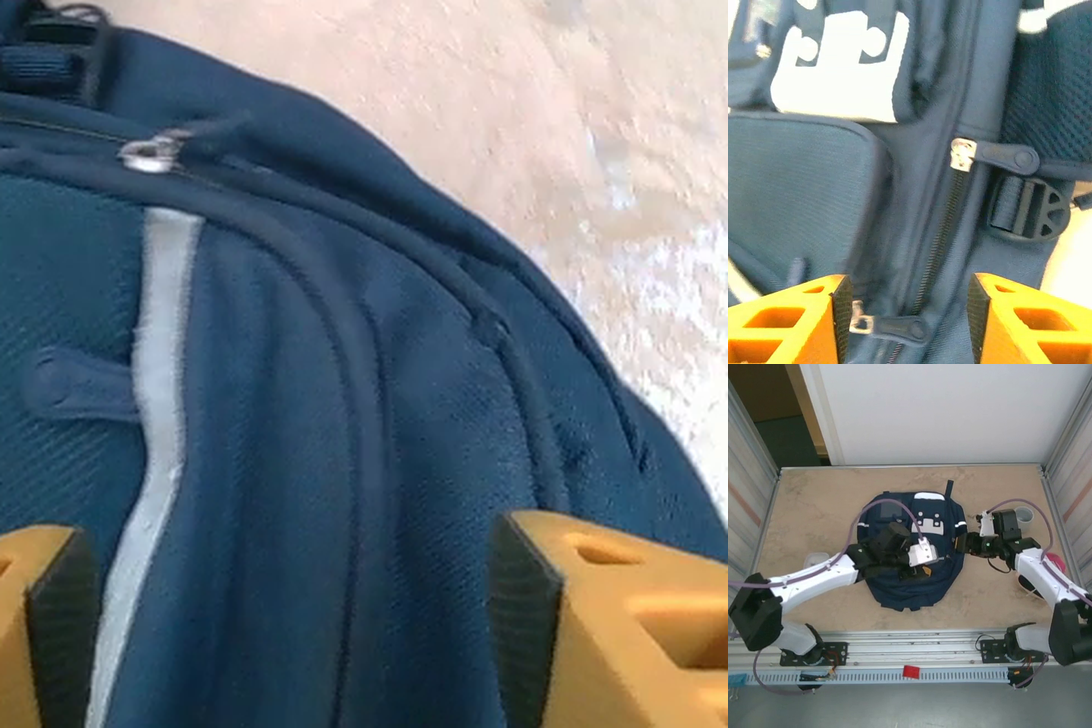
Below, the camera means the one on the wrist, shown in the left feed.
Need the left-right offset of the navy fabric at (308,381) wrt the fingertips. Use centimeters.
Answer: right 0.5 cm
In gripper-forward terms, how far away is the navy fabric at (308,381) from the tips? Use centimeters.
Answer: around 7.1 cm
